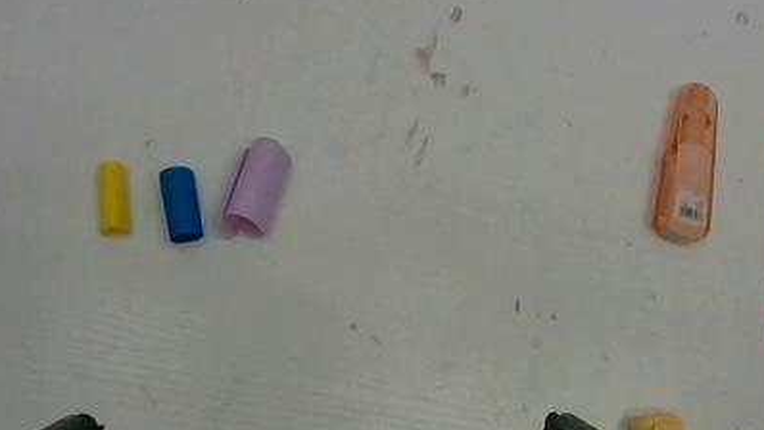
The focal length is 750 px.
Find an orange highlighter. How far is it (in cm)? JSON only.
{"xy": [690, 162], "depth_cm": 36.7}
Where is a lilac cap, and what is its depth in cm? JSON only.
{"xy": [263, 175], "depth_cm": 32.4}
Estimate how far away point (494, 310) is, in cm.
34.6
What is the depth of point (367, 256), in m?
0.342
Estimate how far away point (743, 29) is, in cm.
40.5
